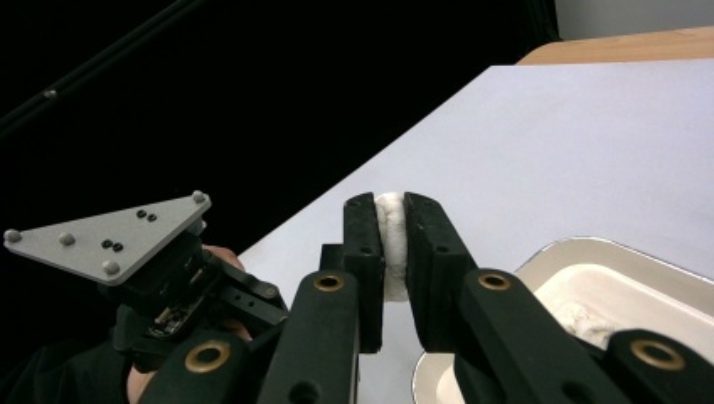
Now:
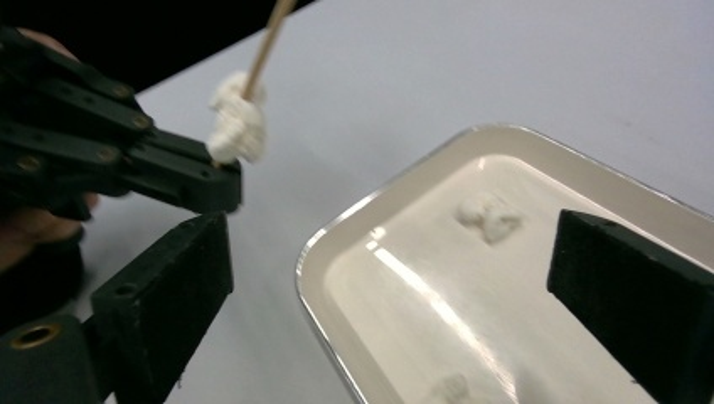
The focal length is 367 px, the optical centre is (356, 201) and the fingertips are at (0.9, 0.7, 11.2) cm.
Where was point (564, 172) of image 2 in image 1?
[651, 277]
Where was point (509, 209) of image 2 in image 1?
[599, 320]
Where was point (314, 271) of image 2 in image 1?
[425, 384]
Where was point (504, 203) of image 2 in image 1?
[594, 314]
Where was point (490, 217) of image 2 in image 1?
[581, 329]
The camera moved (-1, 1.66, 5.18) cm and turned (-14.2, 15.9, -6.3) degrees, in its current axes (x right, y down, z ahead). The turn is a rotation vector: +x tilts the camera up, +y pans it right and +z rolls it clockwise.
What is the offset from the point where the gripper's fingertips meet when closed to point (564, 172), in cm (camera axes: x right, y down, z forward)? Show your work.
In image 1: (651, 277)
Lens distortion: small
Without the rotation = (651, 277) rotated by (14.2, -15.9, 6.3) degrees = (503, 202)
Parallax in x = 503 − 564 = -61 px
Pixels from centre = 503 − 356 = 147 px
Depth = (focal length × move right − pixels from centre × move ahead) / parallax = (367 × (-1) − 147 × 5.18) / (-61) = (-367 − 761.46) / (-61) = -1128.46 / (-61) = 18.5 cm
Right of the camera = (x − centre x) × depth / focal length = (564 − 356) × 18.5 / 367 = 10.5 cm
Down from the camera = (y − centre y) × depth / focal length = (172 − 201) × 18.5 / 367 = -1.5 cm
From the fingertips = (right, down, depth) − fingertips = (10.5, -1.5, 18.5) − (0.9, 0.7, 11.2) = (9.6, -2.2, 7.3) cm
Between the fingers? no
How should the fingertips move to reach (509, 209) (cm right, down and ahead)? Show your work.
In image 1: (599, 320)
Lens distortion: small
Without the rotation = (599, 320) rotated by (14.2, -15.9, 6.3) degrees = (458, 233)
Parallax in x = 458 − 509 = -51 px
Pixels from centre = 458 − 356 = 102 px
Depth = (focal length × move right − pixels from centre × move ahead) / parallax = (367 × (-1) − 102 × 5.18) / (-51) = (-367 − 528.36) / (-51) = -895.36 / (-51) = 17.6 cm
Right of the camera = (x − centre x) × depth / focal length = (509 − 356) × 17.6 / 367 = 7.3 cm
Down from the camera = (y − centre y) × depth / focal length = (209 − 201) × 17.6 / 367 = 0.4 cm
From the fingertips = (right, down, depth) − fingertips = (7.3, 0.4, 17.6) − (0.9, 0.7, 11.2) = (6.4, -0.3, 6.4) cm
Between the fingers? no
